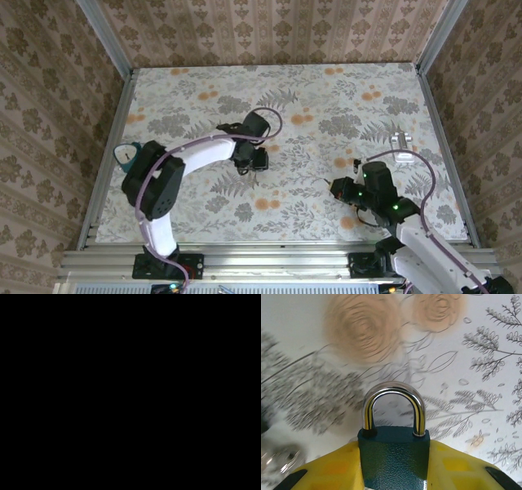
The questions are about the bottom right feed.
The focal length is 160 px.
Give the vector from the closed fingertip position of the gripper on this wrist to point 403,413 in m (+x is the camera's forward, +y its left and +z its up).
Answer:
(0.008, -0.005, 0.021)

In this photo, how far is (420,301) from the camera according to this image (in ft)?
0.279

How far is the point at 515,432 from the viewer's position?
0.123 metres

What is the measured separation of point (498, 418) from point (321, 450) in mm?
125

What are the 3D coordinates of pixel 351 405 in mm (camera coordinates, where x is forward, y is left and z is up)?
(94, 24, -7)

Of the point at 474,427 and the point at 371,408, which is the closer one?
the point at 371,408

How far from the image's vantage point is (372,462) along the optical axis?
0.078 meters

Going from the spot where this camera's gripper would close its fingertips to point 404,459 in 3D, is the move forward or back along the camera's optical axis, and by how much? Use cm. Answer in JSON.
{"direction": "back", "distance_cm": 1.7}

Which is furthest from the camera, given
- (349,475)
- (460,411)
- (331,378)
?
(460,411)

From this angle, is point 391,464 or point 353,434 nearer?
point 391,464

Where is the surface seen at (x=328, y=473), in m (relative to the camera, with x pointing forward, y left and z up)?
(0.066, 0.027, -0.034)

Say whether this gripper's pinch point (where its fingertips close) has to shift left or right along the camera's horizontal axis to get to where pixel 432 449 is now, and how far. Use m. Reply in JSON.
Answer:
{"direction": "right", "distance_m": 0.018}

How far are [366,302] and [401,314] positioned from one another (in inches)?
0.75

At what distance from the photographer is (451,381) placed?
0.101 m

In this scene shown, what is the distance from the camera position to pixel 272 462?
9.5 centimetres

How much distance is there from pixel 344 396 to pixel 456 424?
7.8 cm

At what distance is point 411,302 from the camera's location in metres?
0.084

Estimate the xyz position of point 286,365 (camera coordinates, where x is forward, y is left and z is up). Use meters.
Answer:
(0.082, 0.056, 0.014)

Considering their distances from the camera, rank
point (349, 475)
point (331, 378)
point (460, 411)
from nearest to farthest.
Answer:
point (349, 475), point (331, 378), point (460, 411)

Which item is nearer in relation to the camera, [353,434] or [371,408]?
[371,408]

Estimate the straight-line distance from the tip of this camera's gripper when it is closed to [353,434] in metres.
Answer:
0.029

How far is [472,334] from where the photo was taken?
0.095 metres

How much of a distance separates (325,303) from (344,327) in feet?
0.045

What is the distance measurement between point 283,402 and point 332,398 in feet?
0.086

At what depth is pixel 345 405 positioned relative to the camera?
9.4 centimetres

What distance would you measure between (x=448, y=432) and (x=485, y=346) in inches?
2.40

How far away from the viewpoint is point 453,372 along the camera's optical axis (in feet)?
0.327
